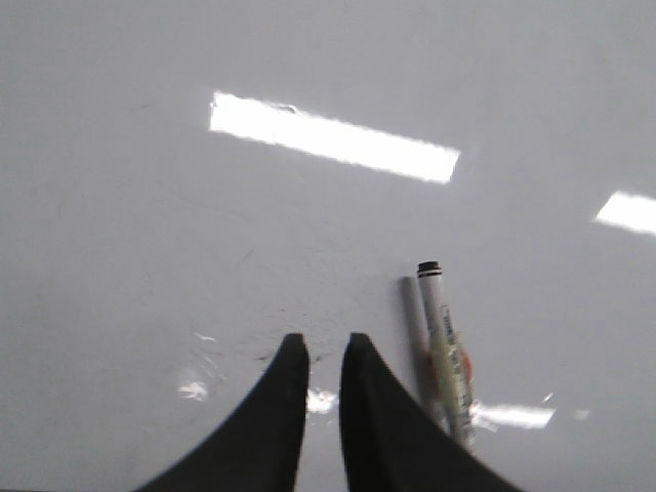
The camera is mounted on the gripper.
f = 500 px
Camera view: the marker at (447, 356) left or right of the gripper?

Right.

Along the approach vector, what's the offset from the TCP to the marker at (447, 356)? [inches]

6.1 inches.

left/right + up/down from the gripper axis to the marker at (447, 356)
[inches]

Right by 2.9 inches, then down by 4.2 inches.

